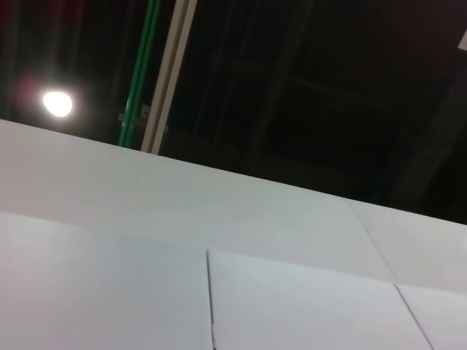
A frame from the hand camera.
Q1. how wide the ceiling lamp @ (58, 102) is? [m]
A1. That'd be about 0.14 meters.

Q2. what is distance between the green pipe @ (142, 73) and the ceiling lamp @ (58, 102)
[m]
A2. Straight line: 0.46 meters.

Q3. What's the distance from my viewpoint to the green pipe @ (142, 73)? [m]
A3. 2.23 meters from the camera.

